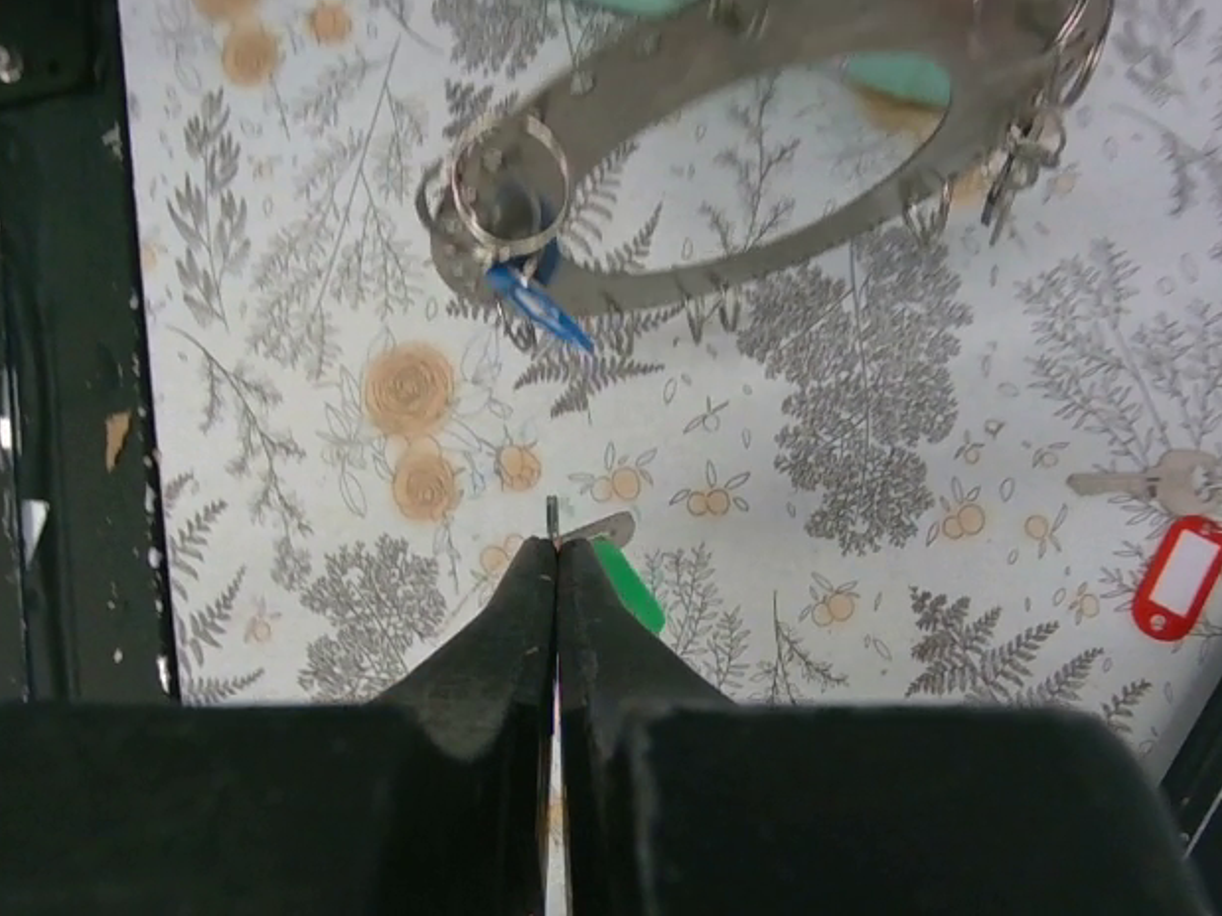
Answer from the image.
* **longest side of the red-tagged key:** 5 centimeters.
